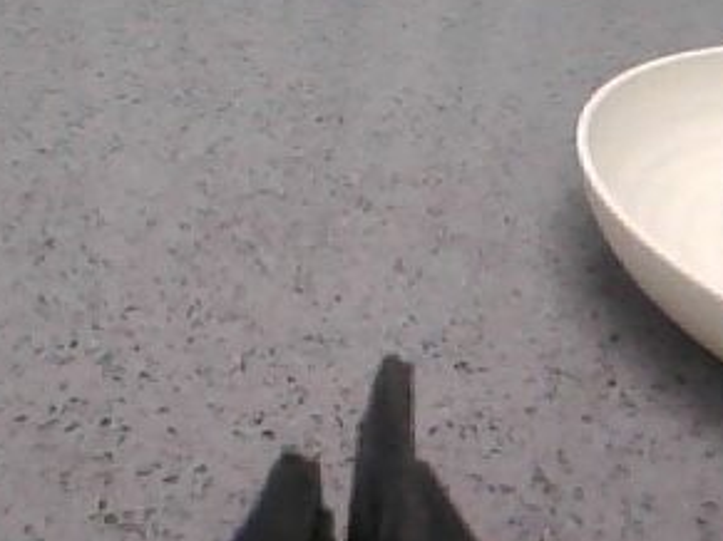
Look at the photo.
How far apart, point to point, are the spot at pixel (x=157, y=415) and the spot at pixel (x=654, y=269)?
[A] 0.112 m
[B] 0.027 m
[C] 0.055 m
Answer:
A
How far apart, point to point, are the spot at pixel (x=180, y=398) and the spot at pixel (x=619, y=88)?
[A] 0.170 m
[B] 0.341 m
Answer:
A
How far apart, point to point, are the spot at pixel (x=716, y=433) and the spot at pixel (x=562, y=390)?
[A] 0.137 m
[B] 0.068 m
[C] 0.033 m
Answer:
C
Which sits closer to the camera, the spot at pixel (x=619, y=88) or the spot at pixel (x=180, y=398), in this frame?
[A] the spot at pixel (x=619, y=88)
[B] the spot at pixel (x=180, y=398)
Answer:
B
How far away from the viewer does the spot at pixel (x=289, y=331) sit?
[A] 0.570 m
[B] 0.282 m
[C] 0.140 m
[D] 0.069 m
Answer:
B
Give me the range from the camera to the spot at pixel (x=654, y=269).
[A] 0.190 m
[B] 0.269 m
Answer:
B
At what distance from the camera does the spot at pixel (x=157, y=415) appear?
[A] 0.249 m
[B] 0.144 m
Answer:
A
